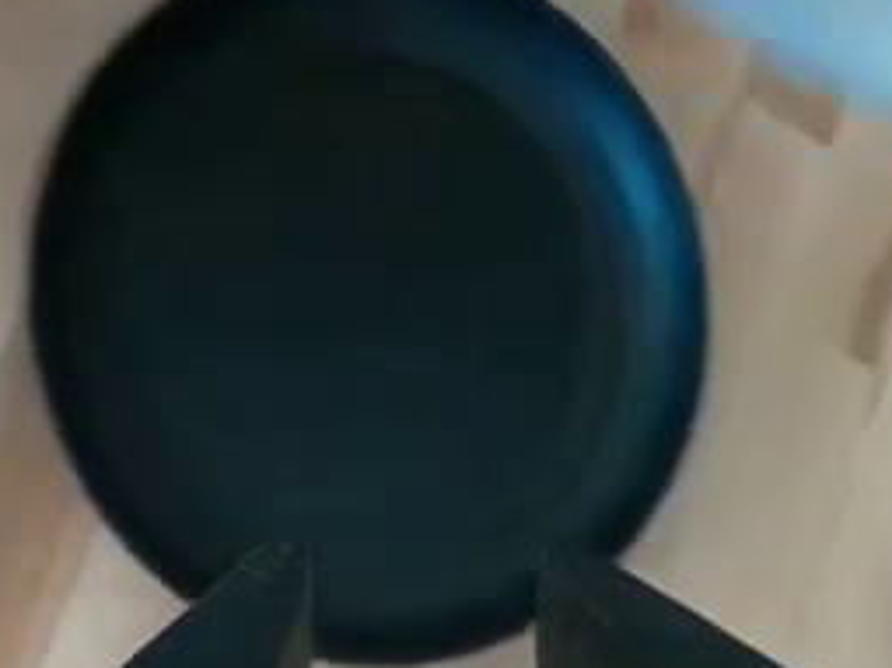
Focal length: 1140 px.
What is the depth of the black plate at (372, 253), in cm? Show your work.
Real size ≈ 19.5 cm
Edges: (53, 163), (685, 428)
Size in the image = √((685 - 53)² + (428 - 163)²) = 685 px
Depth = focal length × real size / size in the image = 1140 × 19.5 / 685 = 32.5 cm
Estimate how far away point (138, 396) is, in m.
0.296
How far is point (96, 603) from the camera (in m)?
0.302
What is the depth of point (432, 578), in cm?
31.7
